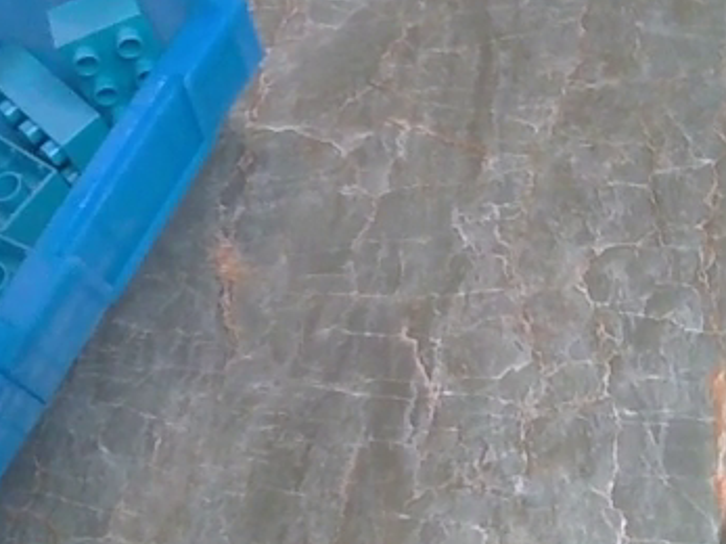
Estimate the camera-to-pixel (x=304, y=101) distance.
Around 33.4 cm.
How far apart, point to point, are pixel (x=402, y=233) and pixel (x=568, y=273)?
5.8 cm
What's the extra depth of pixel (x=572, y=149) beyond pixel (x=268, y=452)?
4.1 cm behind.
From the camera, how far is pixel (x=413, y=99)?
Maybe 32.7 cm.
